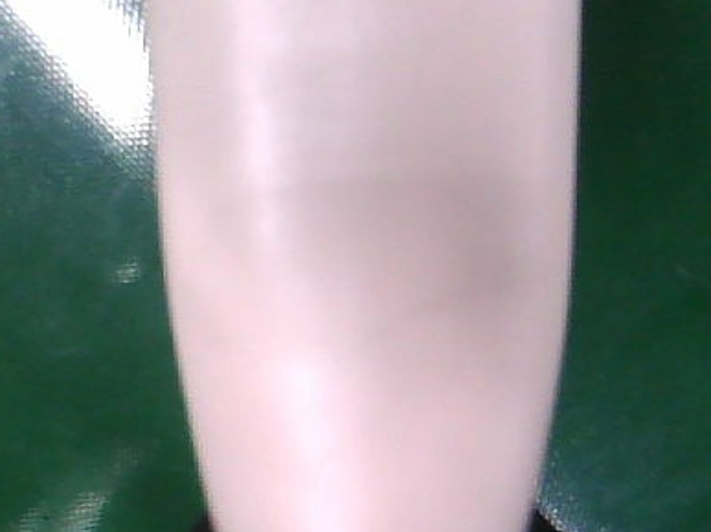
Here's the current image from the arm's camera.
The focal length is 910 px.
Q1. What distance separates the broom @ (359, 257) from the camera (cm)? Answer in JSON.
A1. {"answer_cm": 7.5}

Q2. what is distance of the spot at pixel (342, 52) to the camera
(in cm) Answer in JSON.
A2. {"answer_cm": 7.1}

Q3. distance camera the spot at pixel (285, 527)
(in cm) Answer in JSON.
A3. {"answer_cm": 8.1}

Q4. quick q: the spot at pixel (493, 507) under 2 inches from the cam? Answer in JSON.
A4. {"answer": false}

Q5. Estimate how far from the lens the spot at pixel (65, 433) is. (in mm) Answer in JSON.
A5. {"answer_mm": 161}

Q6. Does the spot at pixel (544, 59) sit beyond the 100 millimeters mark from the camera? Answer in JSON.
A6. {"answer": false}

